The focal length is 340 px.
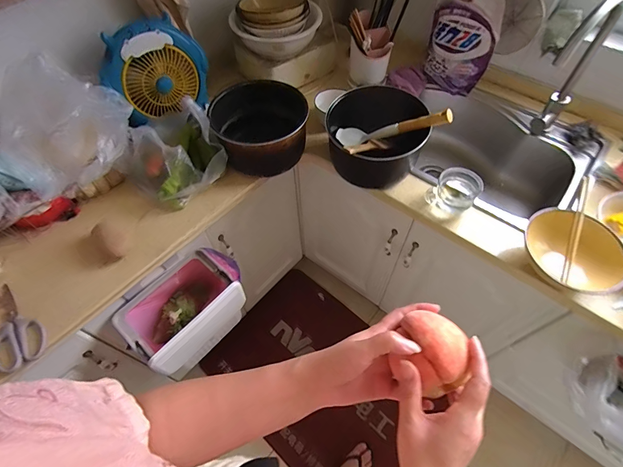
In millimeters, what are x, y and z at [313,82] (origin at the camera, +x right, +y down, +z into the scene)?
(5, -460, 1038)

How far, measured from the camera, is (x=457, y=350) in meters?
0.335

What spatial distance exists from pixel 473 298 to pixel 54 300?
949 mm

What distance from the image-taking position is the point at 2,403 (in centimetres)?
20.9

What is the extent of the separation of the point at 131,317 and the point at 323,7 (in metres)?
1.065

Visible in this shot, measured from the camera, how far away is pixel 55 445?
0.190m

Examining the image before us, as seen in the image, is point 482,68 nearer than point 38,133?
No

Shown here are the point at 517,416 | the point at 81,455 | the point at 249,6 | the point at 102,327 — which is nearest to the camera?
the point at 81,455

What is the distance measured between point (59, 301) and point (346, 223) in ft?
2.721

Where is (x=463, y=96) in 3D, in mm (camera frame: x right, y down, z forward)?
(448, -403, 1003)

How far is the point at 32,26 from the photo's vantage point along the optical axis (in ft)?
2.405

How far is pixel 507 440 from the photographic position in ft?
3.558

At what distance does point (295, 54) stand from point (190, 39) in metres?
0.287

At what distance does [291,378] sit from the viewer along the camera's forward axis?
357mm

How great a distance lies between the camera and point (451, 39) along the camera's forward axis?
91.6cm

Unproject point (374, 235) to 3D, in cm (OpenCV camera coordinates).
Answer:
(21.6, 0.7, 117.2)

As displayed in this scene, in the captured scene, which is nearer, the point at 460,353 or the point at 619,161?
the point at 460,353

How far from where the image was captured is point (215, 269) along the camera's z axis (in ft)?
2.733

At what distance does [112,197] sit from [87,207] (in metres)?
0.058

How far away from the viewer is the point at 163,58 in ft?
2.672

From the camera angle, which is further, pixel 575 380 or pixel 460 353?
pixel 575 380

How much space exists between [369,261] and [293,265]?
32.4cm

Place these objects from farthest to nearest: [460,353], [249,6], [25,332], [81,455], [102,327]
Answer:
1. [249,6]
2. [102,327]
3. [25,332]
4. [460,353]
5. [81,455]
